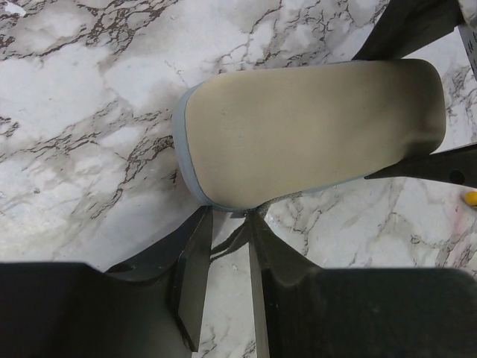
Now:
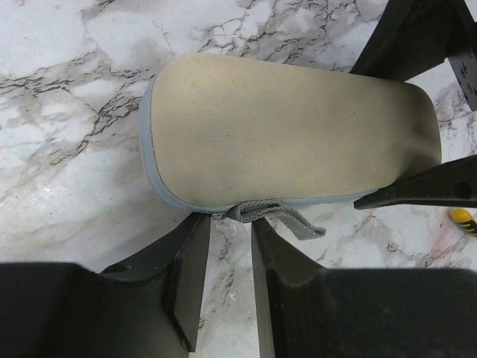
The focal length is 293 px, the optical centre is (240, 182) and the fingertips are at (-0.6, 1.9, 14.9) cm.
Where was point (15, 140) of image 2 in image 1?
[54, 201]
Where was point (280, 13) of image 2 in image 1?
[281, 33]
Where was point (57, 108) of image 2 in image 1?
[88, 162]
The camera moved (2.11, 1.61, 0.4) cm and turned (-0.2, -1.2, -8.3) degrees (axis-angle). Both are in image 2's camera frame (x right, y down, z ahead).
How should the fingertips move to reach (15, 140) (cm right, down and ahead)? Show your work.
Match in image 1: (54, 201)
Lens distortion: small
Corrected for the turn = (54, 201) rotated by (0.2, 1.2, 8.3) degrees = (62, 173)
Shift in x = 62 - 15 = 47 px
Pixels from centre = 62 - 240 = -178 px
Depth = (focal length × move right - pixels from centre × move ahead) / shift = (293 × 2.11 - (-178) × 0.4) / 47 = (618.23 - (-71.2)) / 47 = 689.43 / 47 = 14.7 cm
Right of the camera ≈ -11.5 cm
Down from the camera ≈ -2.1 cm
Offset = (right, down, depth) - fingertips = (-11.5, -2.1, 14.7) - (-0.6, 1.9, 14.9) = (-10.9, -4.0, -0.2) cm
Is that point where the fingertips would close? no
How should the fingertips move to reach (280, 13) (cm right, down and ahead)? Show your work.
Match in image 1: (281, 33)
Lens distortion: small
Corrected for the turn = (281, 33) rotated by (0.2, 1.2, 8.3) degrees = (309, 39)
Shift in x = 309 - 280 = 29 px
Pixels from centre = 309 - 240 = 69 px
Depth = (focal length × move right - pixels from centre × move ahead) / shift = (293 × 2.11 - 69 × 0.4) / 29 = (618.23 - 27.6) / 29 = 590.63 / 29 = 20.4 cm
Right of the camera = (x - centre x) × depth / focal length = (280 - 240) × 20.4 / 293 = 2.8 cm
Down from the camera = (y - centre y) × depth / focal length = (13 - 182) × 20.4 / 293 = -11.8 cm
Offset = (right, down, depth) - fingertips = (2.8, -11.8, 20.4) - (-0.6, 1.9, 14.9) = (3.4, -13.7, 5.5) cm
Is that point where the fingertips would close? no
